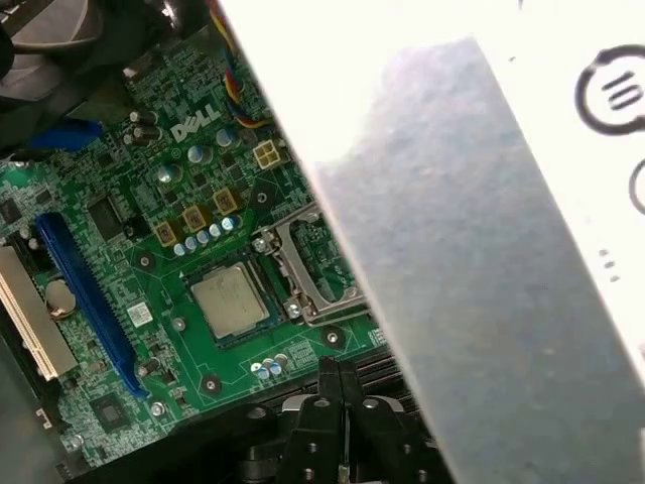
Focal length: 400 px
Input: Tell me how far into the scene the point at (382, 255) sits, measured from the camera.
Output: 3.8 cm
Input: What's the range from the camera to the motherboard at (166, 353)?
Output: 22.0 cm
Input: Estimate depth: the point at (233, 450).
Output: 9.6 cm
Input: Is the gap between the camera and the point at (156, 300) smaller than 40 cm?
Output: Yes
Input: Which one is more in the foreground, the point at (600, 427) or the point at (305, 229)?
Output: The point at (600, 427)
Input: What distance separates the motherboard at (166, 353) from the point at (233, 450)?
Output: 14.0 cm
